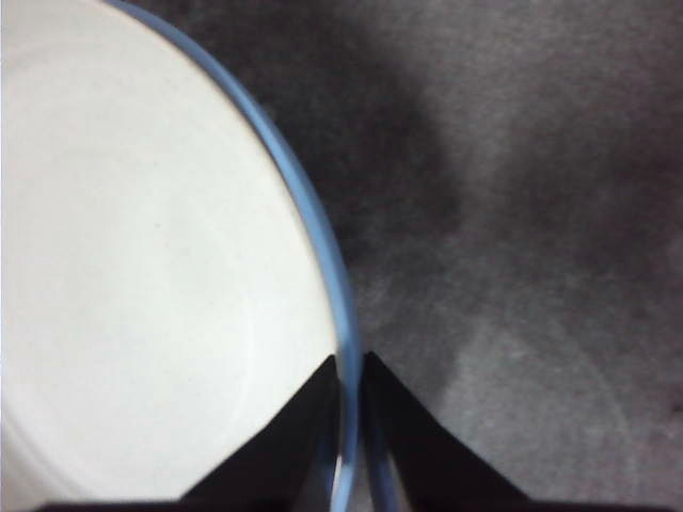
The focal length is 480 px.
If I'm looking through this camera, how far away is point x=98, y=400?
178 millimeters.
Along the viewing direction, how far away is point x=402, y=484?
72 millimeters.
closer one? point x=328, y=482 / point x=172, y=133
Point x=328, y=482.
